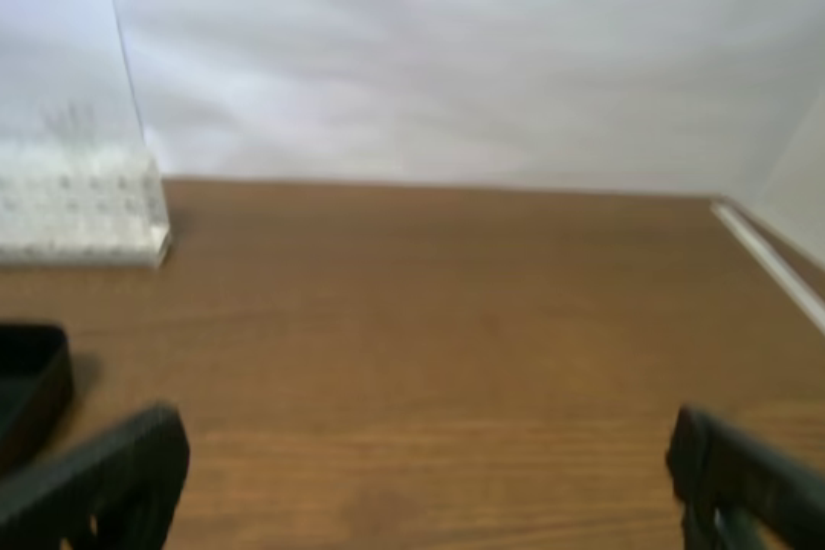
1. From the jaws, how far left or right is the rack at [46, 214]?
left: 31.7 centimeters
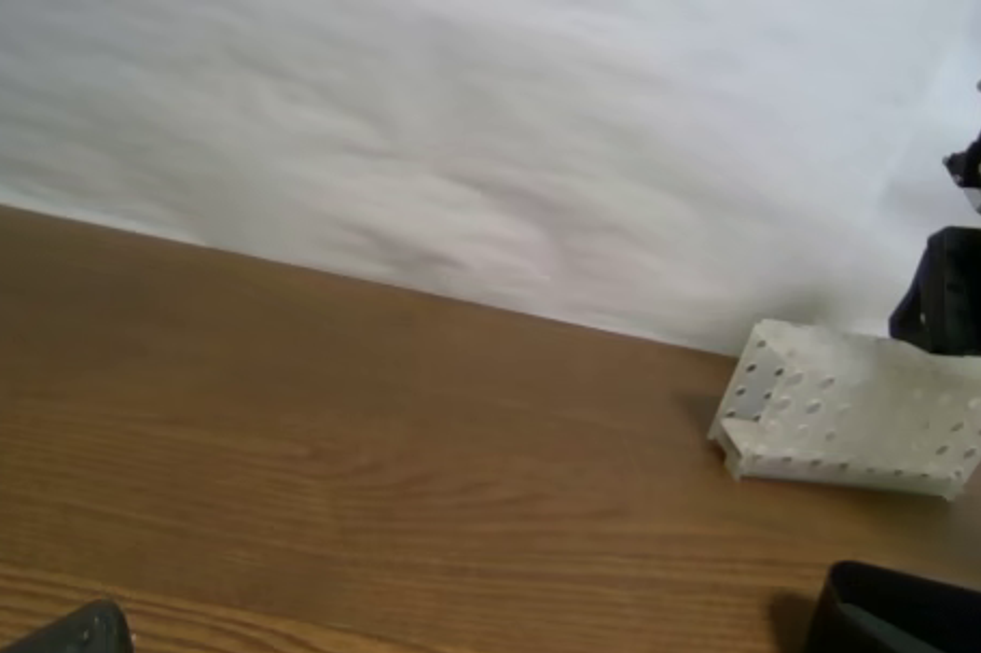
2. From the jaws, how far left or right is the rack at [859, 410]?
right: 23.4 centimeters
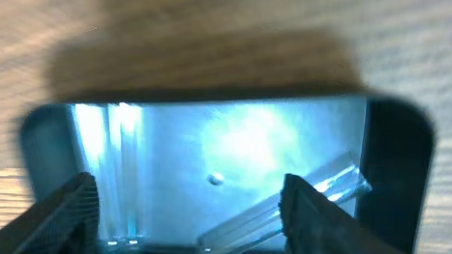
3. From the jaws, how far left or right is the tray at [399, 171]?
right: 9.6 centimeters
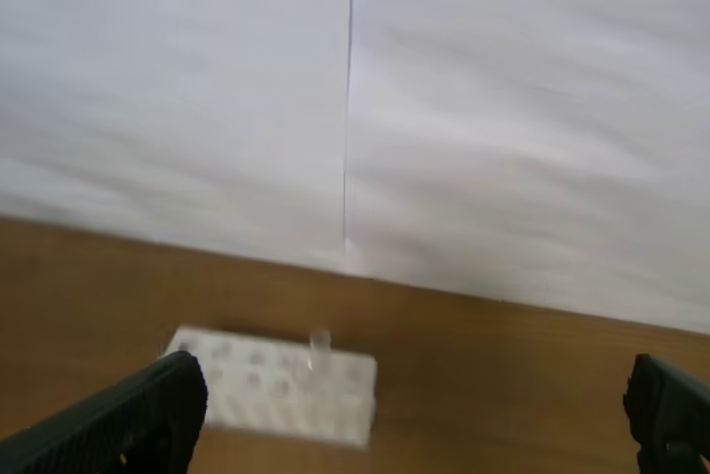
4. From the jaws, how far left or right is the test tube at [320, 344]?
left: 8.7 centimeters
